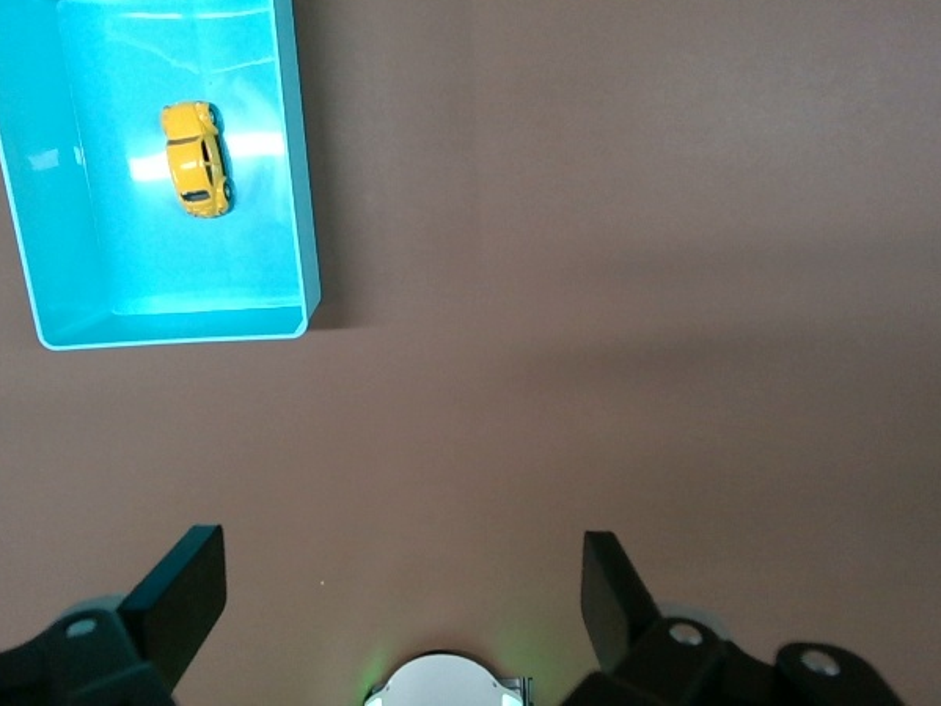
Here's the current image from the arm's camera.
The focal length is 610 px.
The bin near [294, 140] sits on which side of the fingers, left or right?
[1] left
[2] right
1
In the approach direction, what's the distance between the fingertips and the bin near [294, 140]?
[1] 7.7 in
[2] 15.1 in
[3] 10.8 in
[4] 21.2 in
2
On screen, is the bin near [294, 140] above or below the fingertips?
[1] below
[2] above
2
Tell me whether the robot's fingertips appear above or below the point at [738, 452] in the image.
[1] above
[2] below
2
